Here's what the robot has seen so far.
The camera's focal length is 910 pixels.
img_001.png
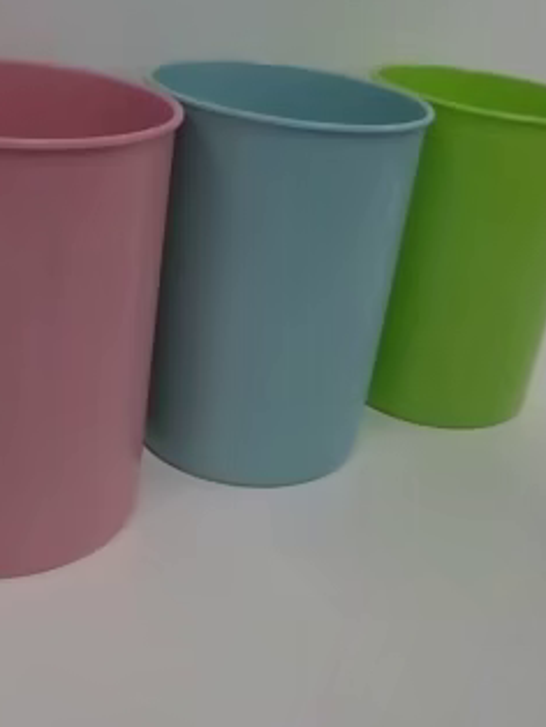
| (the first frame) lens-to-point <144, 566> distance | 0.48 metres |
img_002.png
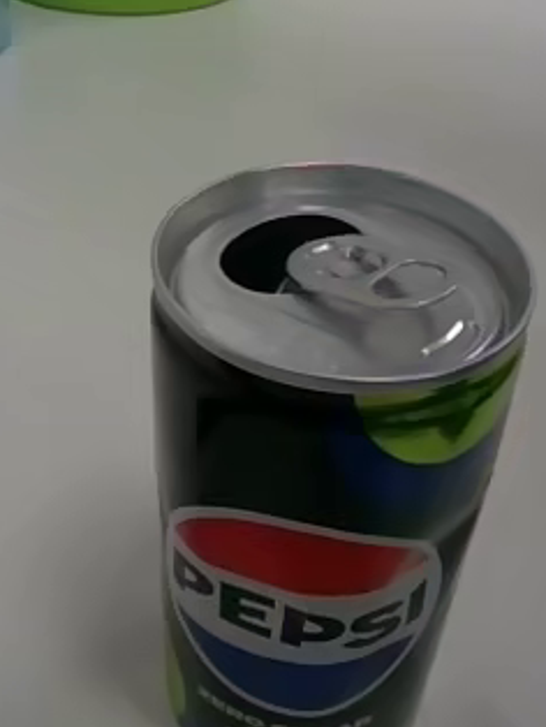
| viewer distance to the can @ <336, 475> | 0.12 metres |
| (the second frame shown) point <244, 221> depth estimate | 0.13 metres |
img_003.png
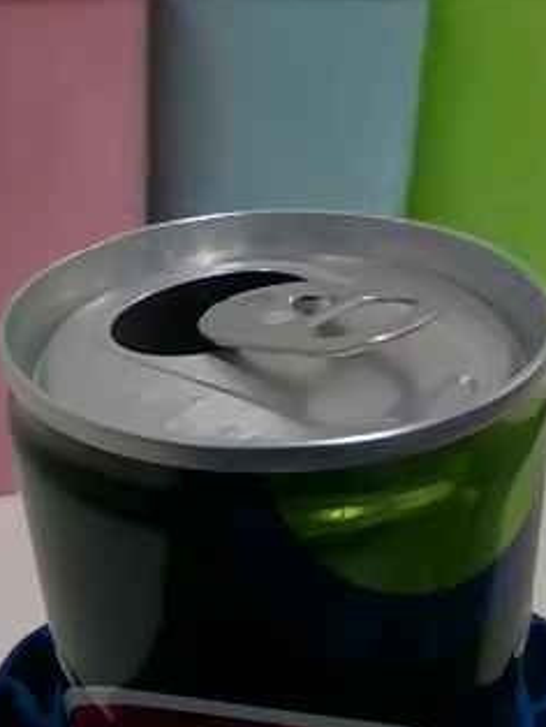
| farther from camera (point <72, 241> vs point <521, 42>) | point <521, 42> |
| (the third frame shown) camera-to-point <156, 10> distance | 0.43 metres |
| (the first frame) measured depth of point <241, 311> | 0.50 metres |
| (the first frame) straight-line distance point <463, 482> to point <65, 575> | 0.26 metres |
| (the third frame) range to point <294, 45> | 0.41 metres |
